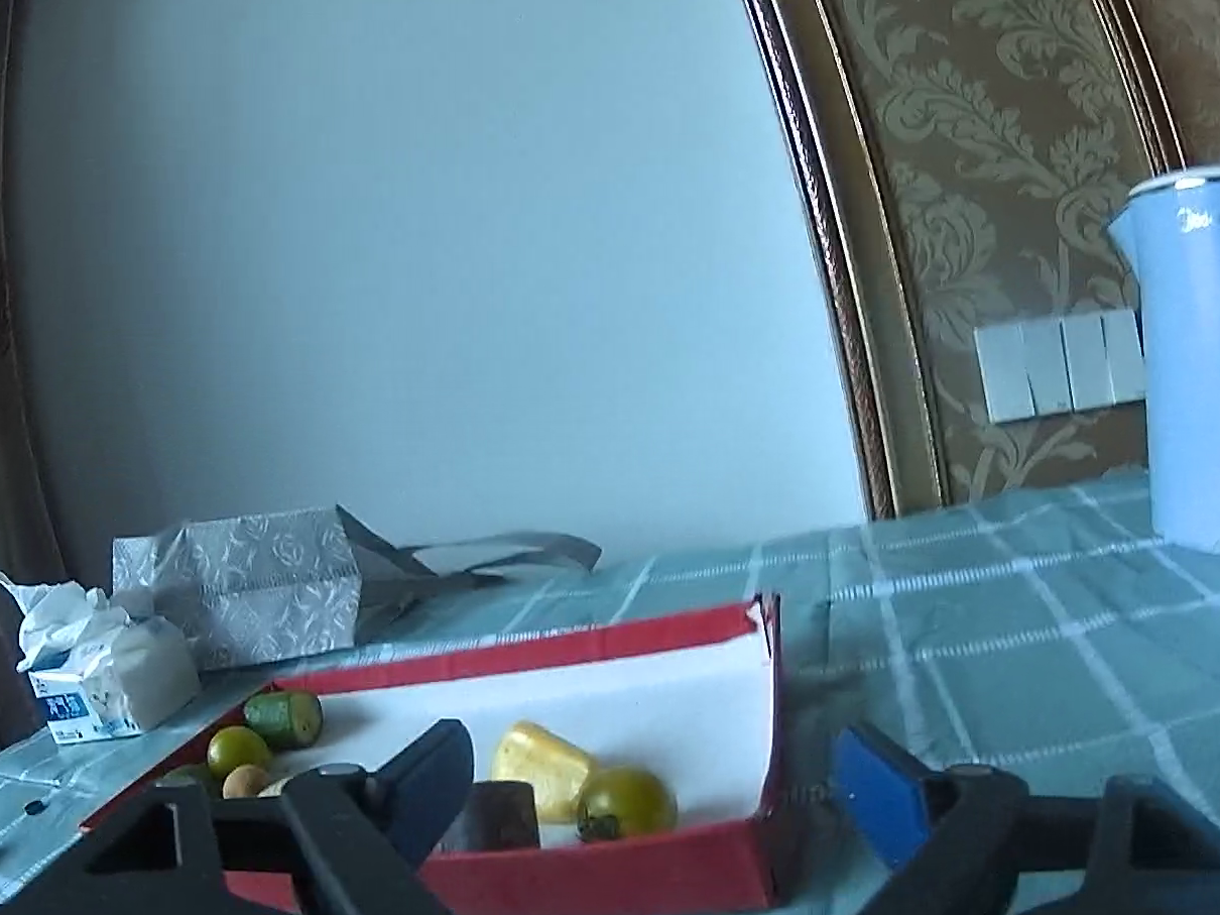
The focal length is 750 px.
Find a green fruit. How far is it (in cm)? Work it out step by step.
Position in the image: (621, 801)
Opposite edges: (577, 807), (672, 796)
Size in the image = √((672 − 577)² + (807 − 796)²) = 96 px
Real size ≈ 3.2 cm
Distance = focal length × real size ÷ size in the image = 750 × 3.2 ÷ 96 = 25.0 cm
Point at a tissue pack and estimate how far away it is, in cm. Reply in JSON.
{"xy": [123, 679], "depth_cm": 46.6}
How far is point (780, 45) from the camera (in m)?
0.586
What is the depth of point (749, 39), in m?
0.663
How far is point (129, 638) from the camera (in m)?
0.484
